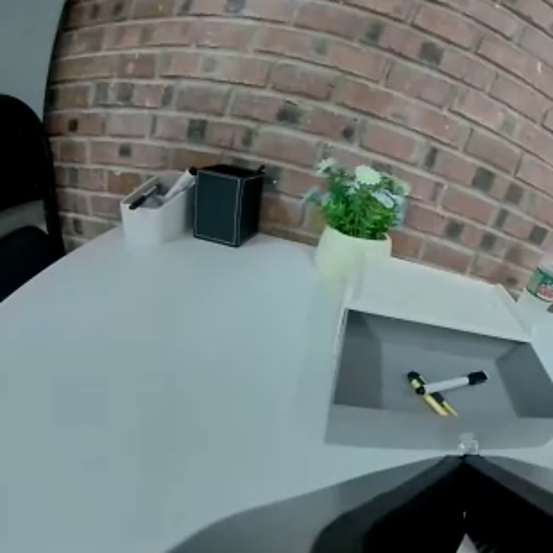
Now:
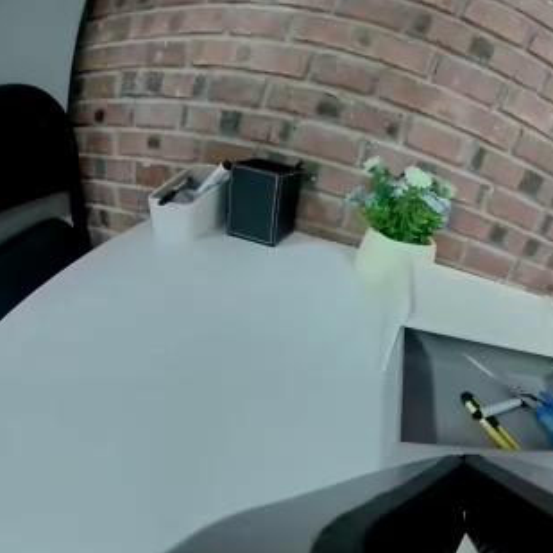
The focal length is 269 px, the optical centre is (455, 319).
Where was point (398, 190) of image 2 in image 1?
[351, 189]
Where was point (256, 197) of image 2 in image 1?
[221, 201]
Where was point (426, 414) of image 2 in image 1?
[373, 393]
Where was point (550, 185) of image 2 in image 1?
[502, 180]
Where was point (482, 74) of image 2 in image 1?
[432, 77]
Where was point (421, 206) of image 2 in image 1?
[373, 203]
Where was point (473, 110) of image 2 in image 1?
[424, 111]
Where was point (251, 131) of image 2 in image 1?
[216, 138]
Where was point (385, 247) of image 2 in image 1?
[342, 244]
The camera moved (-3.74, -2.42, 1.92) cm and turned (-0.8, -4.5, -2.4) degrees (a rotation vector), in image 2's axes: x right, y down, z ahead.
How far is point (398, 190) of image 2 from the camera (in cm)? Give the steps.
In image 1: (351, 189)
Lens distortion: too large to triangulate
Depth ≈ 36.8 cm
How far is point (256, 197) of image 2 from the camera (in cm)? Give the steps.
In image 1: (221, 201)
Lens distortion: too large to triangulate
Depth ≈ 32.9 cm
